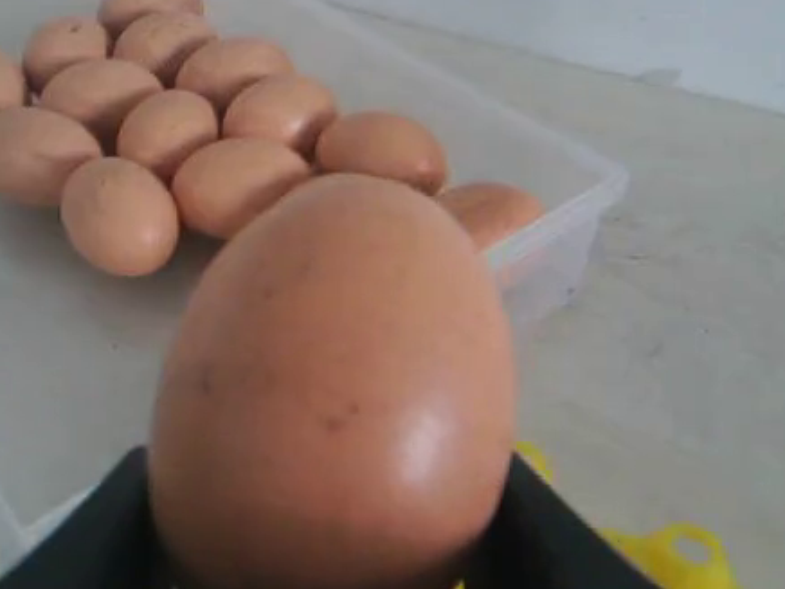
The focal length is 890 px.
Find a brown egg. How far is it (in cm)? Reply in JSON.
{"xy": [332, 442], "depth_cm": 8.9}
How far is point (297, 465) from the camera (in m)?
0.089
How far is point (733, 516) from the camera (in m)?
0.287
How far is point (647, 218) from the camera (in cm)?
39.6
